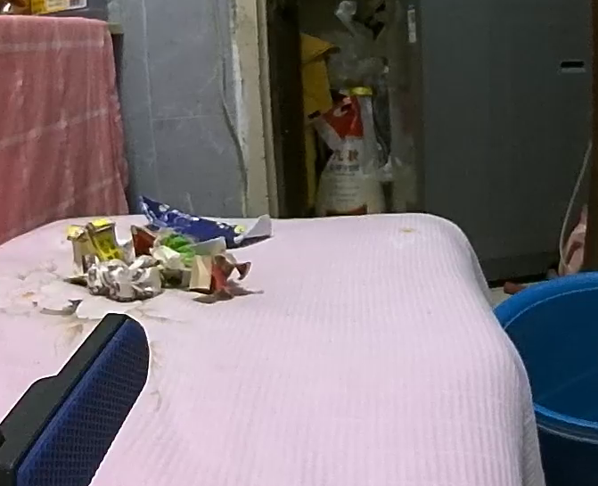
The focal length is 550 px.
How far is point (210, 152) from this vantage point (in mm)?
967

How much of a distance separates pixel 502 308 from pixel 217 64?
2.103 ft

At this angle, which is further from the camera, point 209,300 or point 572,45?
point 572,45

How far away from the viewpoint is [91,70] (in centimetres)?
77.0

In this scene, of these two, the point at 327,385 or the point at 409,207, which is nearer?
the point at 327,385

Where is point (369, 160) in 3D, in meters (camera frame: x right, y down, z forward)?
(0.243, -0.283, 1.876)

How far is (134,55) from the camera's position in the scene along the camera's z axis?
0.91 meters

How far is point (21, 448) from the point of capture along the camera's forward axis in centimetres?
7.4

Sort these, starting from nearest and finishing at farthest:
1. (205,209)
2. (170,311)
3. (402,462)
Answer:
(402,462) → (170,311) → (205,209)

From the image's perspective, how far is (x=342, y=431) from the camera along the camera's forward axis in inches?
9.86

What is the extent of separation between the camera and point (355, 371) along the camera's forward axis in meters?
0.29

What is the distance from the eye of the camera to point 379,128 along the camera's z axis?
1.89 meters

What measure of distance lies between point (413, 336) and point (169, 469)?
0.532ft

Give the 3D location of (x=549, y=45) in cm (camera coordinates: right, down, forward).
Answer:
(61.8, -48.0, 119.4)

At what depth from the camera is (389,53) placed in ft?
5.48

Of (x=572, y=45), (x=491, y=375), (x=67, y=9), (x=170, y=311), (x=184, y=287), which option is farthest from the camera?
(x=572, y=45)

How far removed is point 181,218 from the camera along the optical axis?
55.1 centimetres

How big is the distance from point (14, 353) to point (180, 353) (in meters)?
0.12

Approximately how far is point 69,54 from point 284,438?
653 millimetres

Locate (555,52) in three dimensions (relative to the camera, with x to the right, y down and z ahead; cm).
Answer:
(63.7, -46.6, 119.9)

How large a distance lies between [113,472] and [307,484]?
8.7cm

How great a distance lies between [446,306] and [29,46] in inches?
22.71

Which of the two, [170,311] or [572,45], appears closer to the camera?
[170,311]
